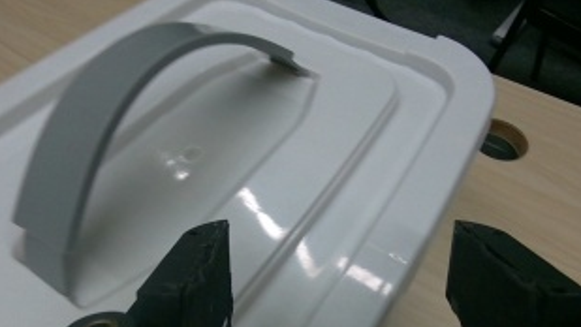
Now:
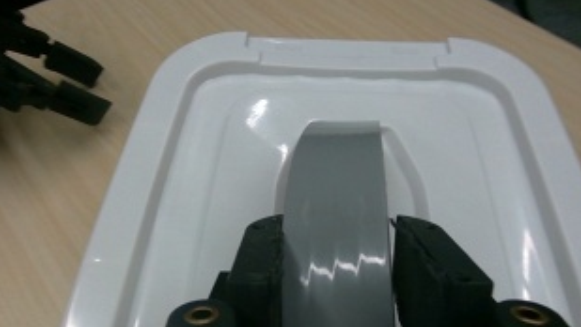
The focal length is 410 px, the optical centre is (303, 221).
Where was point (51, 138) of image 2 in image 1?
out of view
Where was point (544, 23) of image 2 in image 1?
[394, 17]
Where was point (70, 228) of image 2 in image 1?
out of view
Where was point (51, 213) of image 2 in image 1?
out of view
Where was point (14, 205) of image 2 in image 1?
out of view
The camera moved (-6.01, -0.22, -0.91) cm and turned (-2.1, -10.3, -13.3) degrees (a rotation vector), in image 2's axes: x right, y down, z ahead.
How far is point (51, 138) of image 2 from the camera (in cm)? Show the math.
Match in image 1: out of view, so can't triangulate
Depth ≈ 33.2 cm
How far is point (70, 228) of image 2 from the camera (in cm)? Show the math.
Match in image 1: out of view, so can't triangulate
Depth ≈ 28.9 cm
